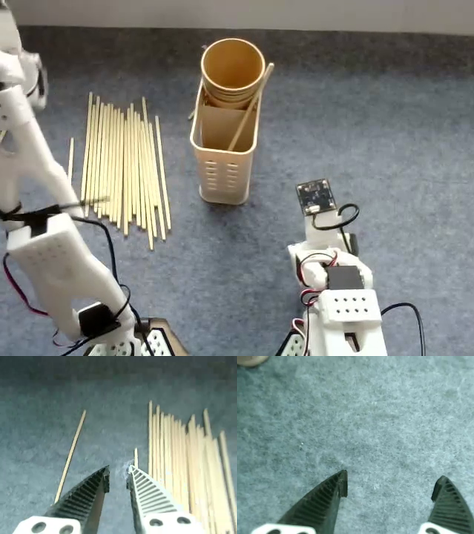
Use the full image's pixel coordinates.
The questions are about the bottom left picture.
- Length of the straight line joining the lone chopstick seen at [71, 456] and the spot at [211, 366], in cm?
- Approx. 29 centimetres.
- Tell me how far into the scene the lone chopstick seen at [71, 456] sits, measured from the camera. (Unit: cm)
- Approx. 30 centimetres.
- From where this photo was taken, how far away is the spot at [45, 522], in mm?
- Approx. 73 millimetres.
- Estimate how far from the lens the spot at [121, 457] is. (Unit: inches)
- Approx. 11 inches.
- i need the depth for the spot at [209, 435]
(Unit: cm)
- Approx. 27 centimetres.
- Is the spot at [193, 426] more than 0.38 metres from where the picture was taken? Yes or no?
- No.
